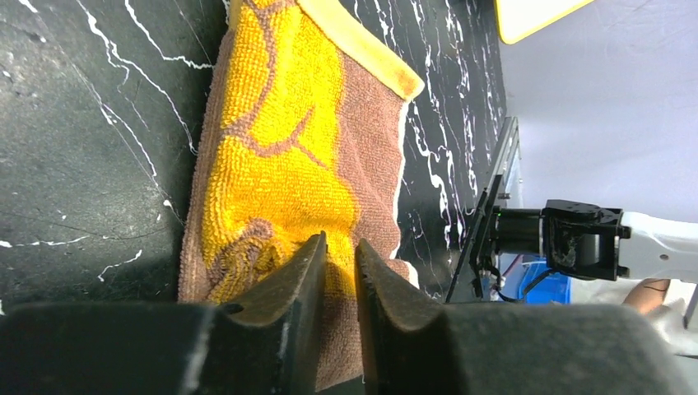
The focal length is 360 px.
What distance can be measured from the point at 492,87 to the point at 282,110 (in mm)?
487

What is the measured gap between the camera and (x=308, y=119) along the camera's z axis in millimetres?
150

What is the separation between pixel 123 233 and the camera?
0.102m

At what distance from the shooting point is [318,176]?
15.2 centimetres

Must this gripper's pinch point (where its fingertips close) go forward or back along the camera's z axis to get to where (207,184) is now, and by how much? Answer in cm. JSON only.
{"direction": "back", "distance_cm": 3.4}

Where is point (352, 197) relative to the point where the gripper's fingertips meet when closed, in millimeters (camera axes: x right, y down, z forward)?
(7, -21, 19)

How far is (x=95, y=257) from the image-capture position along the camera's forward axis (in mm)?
95

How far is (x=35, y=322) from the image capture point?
0.034 meters

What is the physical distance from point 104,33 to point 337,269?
4.32 inches

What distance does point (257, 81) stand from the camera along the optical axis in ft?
0.402

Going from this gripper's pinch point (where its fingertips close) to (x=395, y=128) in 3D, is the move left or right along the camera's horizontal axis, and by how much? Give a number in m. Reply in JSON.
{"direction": "right", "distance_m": 0.032}

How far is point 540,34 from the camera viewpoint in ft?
1.861

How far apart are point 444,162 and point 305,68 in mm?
226

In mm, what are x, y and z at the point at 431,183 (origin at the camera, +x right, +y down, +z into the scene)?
(78, -15, 313)

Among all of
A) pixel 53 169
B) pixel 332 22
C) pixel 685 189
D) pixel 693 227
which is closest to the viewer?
pixel 53 169

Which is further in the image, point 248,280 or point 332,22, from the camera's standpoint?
point 332,22

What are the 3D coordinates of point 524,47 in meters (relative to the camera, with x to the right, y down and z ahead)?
(0.304, -0.257, 0.588)

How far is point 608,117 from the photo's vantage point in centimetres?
59.6

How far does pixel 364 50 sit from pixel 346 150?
5.0 cm

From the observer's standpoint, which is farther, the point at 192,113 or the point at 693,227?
the point at 693,227

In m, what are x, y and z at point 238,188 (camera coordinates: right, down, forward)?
(-0.035, -0.004, 0.118)

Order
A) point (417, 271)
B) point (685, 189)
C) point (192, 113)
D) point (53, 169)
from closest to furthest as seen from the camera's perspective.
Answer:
point (53, 169) < point (192, 113) < point (417, 271) < point (685, 189)

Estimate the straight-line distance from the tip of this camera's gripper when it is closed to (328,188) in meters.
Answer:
0.025

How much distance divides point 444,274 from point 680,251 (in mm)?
237

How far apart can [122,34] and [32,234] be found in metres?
0.060

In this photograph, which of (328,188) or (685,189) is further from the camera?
(685,189)

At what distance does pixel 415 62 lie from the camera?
0.925 feet
